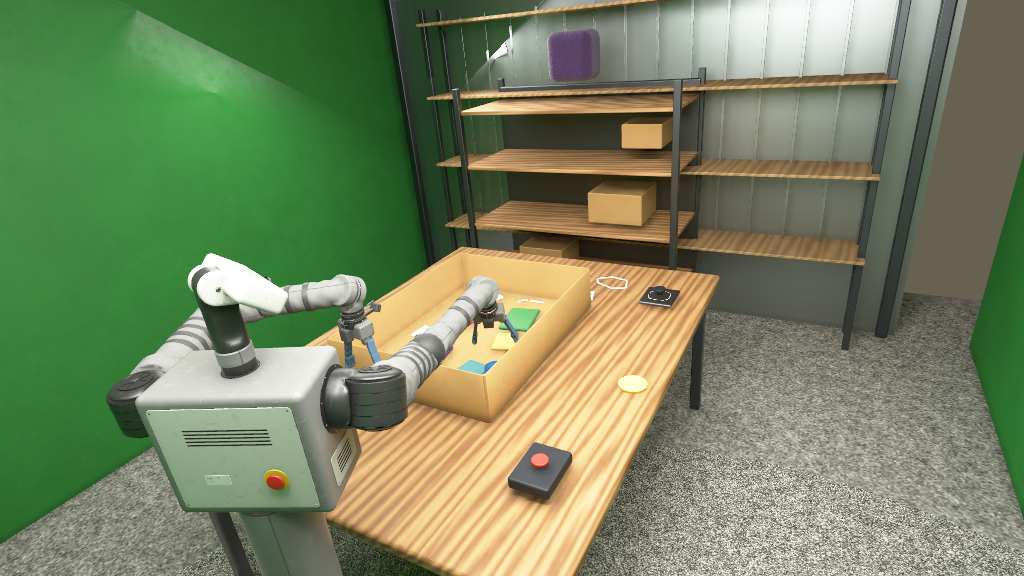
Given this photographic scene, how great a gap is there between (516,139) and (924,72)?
7.305 ft

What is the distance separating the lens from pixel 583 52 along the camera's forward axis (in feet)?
9.85

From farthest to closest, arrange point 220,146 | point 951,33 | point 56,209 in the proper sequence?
1. point 220,146
2. point 951,33
3. point 56,209

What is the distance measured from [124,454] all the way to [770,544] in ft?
9.95

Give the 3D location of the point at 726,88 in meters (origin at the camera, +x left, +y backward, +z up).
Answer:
(-1.107, -2.922, 1.030)

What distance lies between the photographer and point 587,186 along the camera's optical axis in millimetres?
3661

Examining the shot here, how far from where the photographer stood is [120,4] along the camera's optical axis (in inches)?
102.55

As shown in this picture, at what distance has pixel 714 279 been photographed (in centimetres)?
257.2

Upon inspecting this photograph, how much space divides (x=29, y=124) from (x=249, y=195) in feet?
3.50

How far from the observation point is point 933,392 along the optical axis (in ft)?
9.28

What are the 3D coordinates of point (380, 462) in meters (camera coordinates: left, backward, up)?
(0.384, -1.654, -0.510)

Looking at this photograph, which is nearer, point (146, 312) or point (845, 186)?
point (146, 312)

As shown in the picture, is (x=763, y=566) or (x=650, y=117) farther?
(x=650, y=117)

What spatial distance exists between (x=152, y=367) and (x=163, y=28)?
236.4 cm

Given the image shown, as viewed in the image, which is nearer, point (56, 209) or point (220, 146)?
point (56, 209)

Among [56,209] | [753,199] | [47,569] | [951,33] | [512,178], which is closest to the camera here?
[47,569]

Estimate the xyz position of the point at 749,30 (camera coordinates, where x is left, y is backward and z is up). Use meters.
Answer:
(-1.281, -3.053, 1.388)

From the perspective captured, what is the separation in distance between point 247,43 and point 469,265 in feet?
6.15

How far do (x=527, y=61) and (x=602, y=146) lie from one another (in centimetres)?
79.7

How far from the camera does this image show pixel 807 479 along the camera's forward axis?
94.01 inches

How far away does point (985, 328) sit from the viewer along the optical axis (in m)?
2.91

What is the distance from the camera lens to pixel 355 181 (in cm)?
403.2

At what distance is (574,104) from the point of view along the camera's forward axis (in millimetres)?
3153
